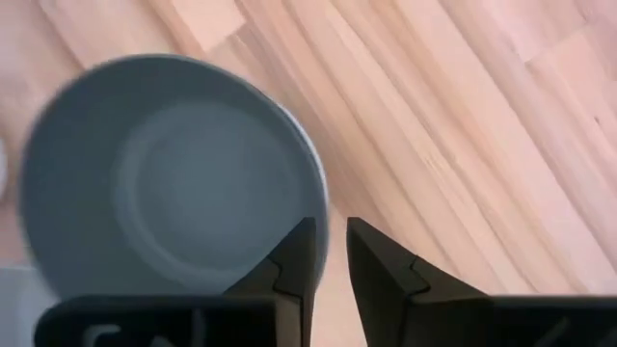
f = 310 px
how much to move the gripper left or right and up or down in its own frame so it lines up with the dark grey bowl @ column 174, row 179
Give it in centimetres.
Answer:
10.0 centimetres to the left; 2.2 centimetres down
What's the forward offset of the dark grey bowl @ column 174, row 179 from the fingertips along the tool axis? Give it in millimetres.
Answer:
102 millimetres
